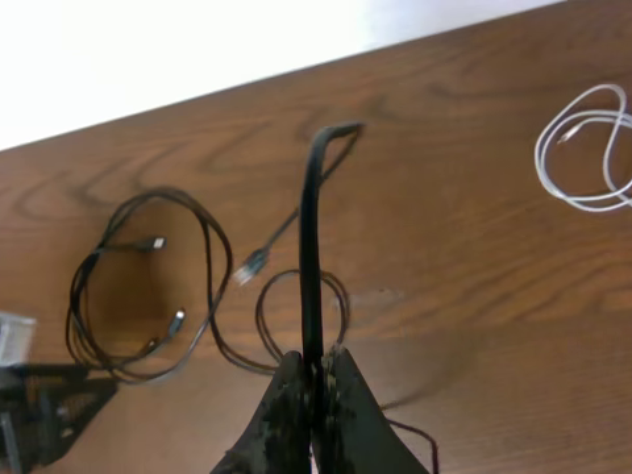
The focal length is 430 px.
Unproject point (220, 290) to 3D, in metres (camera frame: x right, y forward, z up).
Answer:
(-0.117, 0.522, -0.065)

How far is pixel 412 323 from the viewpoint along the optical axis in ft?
1.507

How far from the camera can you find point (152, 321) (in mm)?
536

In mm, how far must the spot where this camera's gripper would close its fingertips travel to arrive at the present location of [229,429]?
441

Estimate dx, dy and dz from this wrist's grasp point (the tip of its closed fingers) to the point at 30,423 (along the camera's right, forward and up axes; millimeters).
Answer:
(-240, 260, -123)

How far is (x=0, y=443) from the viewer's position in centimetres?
34.7

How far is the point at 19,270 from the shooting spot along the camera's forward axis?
0.606 m

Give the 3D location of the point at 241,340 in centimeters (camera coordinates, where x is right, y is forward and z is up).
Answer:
(-8.8, 50.3, -12.2)

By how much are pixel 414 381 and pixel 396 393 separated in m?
0.022

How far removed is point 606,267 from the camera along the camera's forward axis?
1.393ft

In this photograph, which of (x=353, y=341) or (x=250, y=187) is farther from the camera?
(x=250, y=187)

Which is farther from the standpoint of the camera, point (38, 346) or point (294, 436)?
point (38, 346)

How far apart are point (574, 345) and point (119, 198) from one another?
0.576 metres

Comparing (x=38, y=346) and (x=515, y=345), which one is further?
(x=38, y=346)

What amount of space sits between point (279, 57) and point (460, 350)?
400 mm

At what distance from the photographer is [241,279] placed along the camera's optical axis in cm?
51.8

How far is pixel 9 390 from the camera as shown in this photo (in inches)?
14.50

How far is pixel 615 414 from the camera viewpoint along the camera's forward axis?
0.398 metres

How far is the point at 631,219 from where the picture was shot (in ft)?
1.405

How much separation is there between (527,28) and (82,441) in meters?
0.733

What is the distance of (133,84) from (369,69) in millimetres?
303

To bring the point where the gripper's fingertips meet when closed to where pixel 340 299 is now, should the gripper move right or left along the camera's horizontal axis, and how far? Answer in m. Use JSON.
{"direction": "right", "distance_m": 0.029}

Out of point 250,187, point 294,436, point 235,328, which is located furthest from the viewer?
point 250,187

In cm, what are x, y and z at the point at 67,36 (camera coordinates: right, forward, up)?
(-26.7, 45.0, 21.6)

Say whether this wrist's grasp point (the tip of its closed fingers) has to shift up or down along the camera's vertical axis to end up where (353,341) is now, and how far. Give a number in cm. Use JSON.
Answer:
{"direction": "down", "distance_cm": 8.0}

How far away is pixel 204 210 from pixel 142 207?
3.73 inches

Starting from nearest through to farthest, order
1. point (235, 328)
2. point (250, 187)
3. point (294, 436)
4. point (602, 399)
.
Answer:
point (294, 436)
point (602, 399)
point (235, 328)
point (250, 187)
